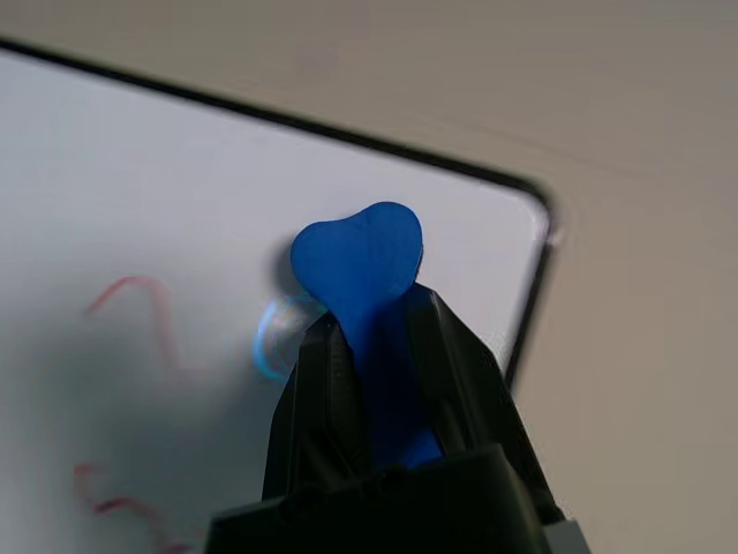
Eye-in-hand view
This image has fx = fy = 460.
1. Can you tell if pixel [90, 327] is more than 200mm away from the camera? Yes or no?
no
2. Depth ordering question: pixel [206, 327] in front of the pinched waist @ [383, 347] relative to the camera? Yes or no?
no
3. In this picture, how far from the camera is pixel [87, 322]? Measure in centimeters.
16.1cm
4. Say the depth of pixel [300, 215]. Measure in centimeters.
16.0cm
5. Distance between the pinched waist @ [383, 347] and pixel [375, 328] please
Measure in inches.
0.2in
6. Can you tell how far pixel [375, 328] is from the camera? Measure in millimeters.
124mm
